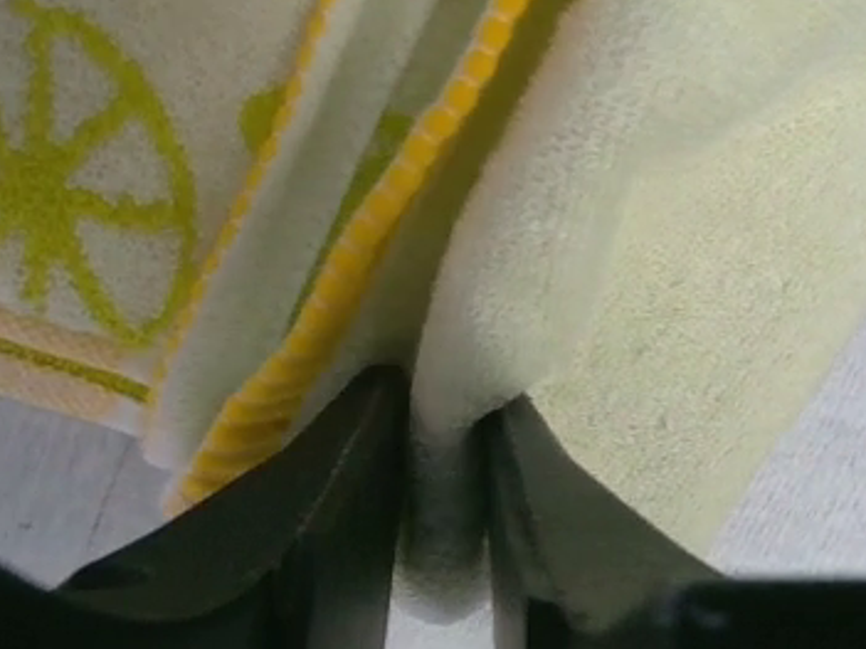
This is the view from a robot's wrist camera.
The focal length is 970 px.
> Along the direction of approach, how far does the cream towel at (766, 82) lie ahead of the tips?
0.7 in or so.
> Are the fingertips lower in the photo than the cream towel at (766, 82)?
Yes.
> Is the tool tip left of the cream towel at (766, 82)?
yes
